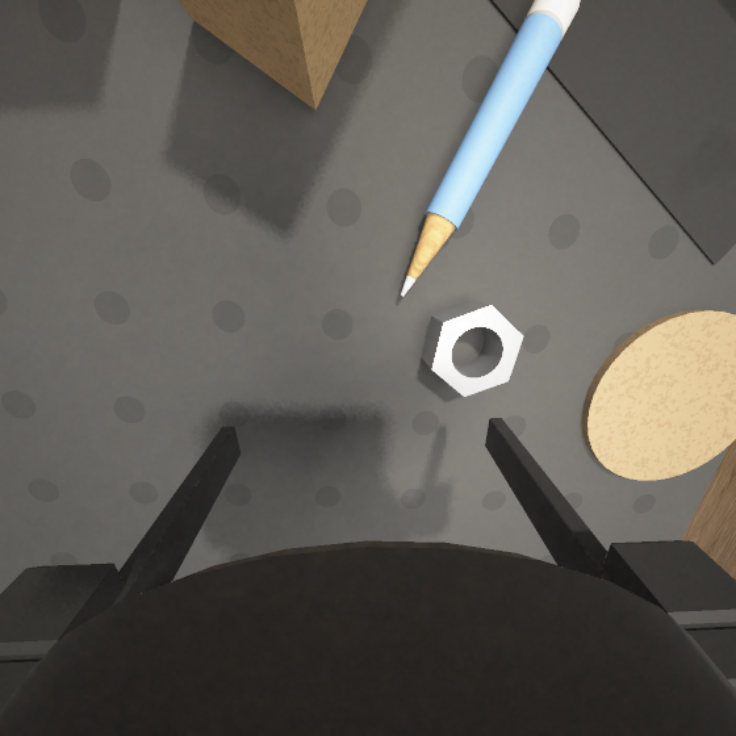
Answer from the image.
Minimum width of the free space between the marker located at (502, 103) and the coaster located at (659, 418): 9.4 centimeters
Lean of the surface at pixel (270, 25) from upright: 0 deg
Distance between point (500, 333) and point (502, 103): 7.3 centimeters
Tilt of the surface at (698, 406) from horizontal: 0 deg
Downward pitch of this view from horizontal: 71 deg
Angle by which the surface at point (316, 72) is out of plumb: 0 deg
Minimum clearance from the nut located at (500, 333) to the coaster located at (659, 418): 5.1 centimeters
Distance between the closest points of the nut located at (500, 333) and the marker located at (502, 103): 1.6 centimeters
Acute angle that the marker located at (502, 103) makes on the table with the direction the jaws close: 62 deg
